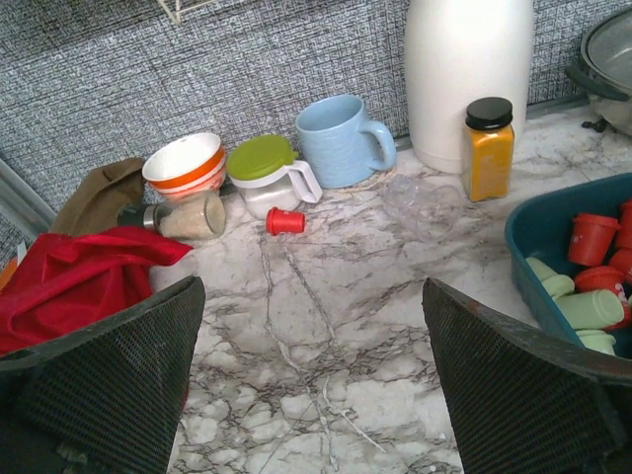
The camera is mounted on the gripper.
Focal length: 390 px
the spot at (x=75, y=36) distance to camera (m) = 0.478
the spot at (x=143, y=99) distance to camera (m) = 0.542
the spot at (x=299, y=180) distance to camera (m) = 0.478
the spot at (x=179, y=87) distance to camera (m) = 0.534
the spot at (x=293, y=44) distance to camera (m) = 0.509
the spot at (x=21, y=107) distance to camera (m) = 0.533
